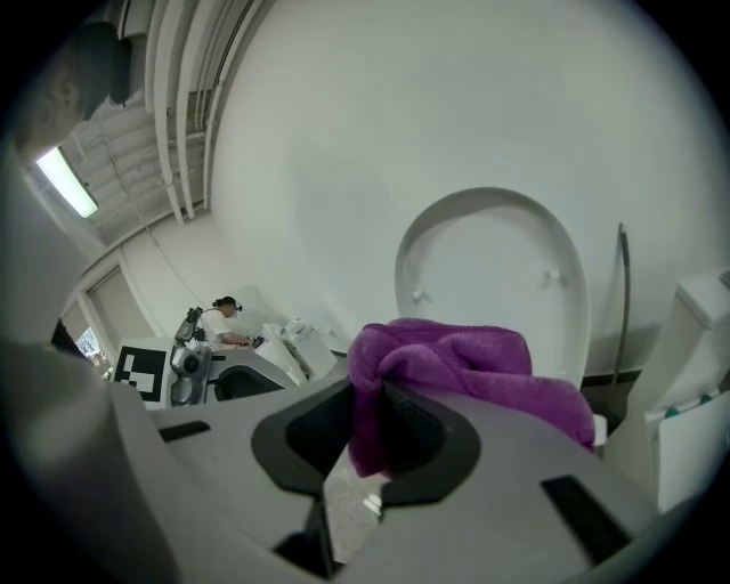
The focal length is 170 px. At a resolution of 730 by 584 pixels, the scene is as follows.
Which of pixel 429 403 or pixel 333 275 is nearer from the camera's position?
pixel 429 403

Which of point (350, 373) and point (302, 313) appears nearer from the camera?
point (350, 373)

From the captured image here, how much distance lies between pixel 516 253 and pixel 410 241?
20.1cm

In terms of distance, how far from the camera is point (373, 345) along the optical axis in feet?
0.335

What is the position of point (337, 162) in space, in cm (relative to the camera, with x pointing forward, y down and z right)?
(63.5, -56.4, -13.2)

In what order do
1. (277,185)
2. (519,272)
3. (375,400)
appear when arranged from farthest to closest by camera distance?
(277,185)
(519,272)
(375,400)

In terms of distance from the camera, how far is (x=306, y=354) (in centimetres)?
100.9

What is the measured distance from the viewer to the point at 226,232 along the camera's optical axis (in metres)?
1.947

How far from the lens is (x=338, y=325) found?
4.751 feet

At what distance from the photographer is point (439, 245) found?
0.322 m

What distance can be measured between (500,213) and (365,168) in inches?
21.93

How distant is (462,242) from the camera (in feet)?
0.959

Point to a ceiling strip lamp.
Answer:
(63, 184)

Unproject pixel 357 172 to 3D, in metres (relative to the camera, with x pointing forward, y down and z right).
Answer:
(0.619, -0.490, -0.041)

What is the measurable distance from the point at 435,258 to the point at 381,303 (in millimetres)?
665

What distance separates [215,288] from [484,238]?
3.093 metres

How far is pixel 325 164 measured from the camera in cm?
66.9

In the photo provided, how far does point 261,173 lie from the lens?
36.65 inches

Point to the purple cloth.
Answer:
(446, 364)
